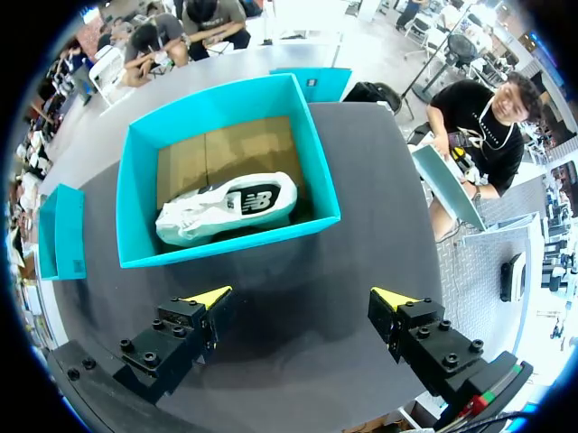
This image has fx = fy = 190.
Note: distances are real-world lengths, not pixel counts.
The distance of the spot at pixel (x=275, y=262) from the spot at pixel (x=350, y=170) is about 27 centimetres.
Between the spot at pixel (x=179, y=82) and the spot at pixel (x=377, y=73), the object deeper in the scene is the spot at pixel (x=377, y=73).
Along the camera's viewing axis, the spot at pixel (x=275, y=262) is 37 centimetres out.
